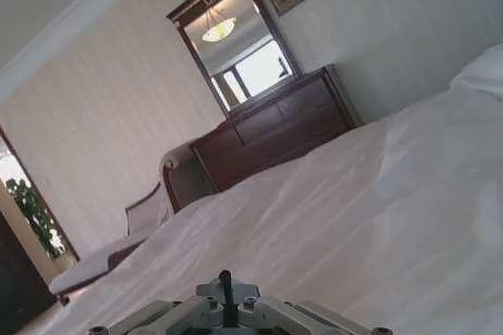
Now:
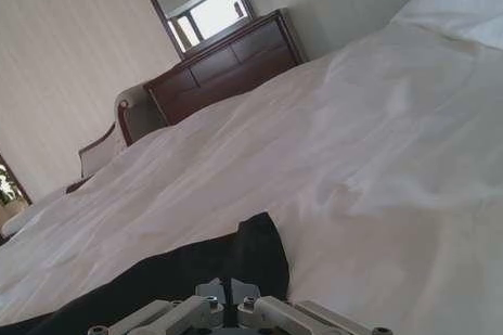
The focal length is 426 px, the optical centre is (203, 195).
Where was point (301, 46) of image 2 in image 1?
[351, 103]
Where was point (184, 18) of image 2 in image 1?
[230, 73]
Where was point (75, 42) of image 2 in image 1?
[123, 104]
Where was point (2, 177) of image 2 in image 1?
[53, 231]
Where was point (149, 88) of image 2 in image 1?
[194, 147]
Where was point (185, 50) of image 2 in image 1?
[230, 108]
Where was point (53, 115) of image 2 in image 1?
[102, 173]
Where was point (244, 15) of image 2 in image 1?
[289, 73]
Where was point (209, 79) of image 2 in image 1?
[255, 137]
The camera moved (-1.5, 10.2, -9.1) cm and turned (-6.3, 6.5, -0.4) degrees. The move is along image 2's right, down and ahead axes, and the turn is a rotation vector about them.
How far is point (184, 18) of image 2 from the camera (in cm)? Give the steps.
In image 1: (230, 73)
Lens distortion: small
Without the rotation = (230, 73) rotated by (6.3, -6.5, 0.4) degrees = (183, 21)
Shift in y = 21 − 18 = 3 px, too small to triangulate
Estimated depth ≈ 343.4 cm
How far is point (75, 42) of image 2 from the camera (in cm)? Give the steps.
In image 1: (123, 104)
Lens distortion: small
Without the rotation = (123, 104) rotated by (6.3, -6.5, 0.4) degrees = (69, 49)
Shift in y = 49 − 42 = 7 px, too small to triangulate
Estimated depth ≈ 376.1 cm
